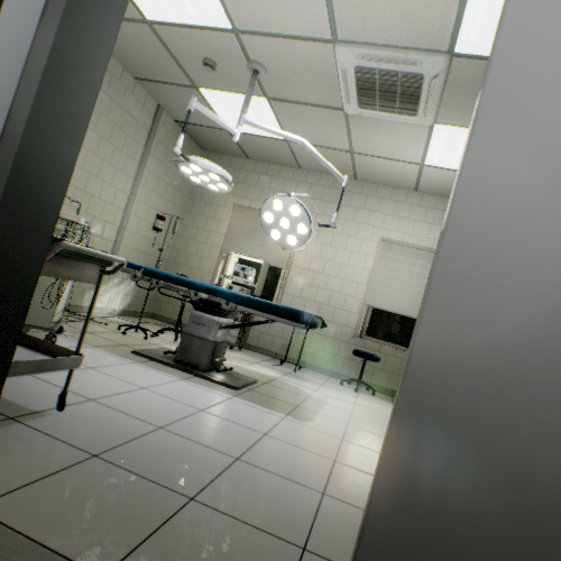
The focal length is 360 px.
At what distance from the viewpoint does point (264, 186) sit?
6598mm

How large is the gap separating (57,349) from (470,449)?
2.15 metres

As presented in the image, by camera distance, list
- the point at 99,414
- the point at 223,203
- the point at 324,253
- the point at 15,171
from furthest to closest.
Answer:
1. the point at 223,203
2. the point at 324,253
3. the point at 99,414
4. the point at 15,171

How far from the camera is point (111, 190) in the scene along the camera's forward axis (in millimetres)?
5272

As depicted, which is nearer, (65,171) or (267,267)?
(65,171)

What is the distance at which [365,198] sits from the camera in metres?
6.07

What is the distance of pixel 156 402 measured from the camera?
252 cm

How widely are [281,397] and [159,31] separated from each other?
4.01 meters

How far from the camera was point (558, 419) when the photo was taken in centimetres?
71

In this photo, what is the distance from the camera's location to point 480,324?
780 millimetres

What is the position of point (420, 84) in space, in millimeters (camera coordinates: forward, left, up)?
(3350, -1313, 1818)

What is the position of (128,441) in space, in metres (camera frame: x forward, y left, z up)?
(1.85, 0.77, -0.83)

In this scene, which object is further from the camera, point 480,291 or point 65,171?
point 65,171

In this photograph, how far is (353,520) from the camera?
1.64 m

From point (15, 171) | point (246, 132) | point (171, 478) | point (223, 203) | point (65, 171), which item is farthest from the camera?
point (223, 203)

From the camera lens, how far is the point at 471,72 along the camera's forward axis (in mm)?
3099

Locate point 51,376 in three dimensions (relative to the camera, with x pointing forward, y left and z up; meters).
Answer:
(2.49, 1.53, -0.65)

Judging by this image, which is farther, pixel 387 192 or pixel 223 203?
pixel 223 203

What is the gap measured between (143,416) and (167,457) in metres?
0.50

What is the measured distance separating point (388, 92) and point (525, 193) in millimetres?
3305

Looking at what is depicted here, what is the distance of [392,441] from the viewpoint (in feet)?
2.60

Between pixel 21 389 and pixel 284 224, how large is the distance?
2679mm

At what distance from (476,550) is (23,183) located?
68.3 inches
